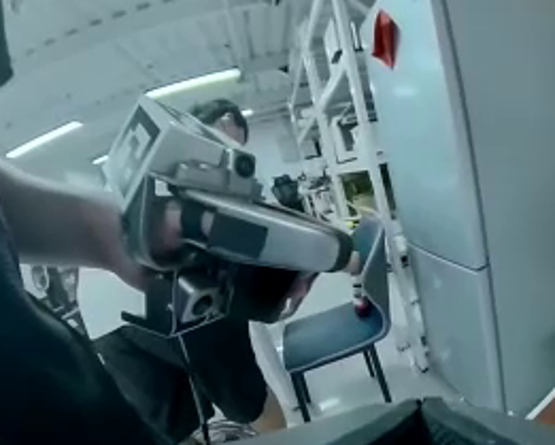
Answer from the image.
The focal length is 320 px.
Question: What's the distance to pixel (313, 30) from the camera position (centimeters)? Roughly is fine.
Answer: 176 centimeters

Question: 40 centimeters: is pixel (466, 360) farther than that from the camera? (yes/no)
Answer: yes

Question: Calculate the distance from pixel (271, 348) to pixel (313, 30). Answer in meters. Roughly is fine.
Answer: 1.67 meters

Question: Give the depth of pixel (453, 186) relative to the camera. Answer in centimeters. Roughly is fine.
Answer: 74 centimeters

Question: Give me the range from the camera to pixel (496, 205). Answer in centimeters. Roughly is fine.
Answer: 70 centimeters

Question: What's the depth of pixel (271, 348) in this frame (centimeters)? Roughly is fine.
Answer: 137 centimeters

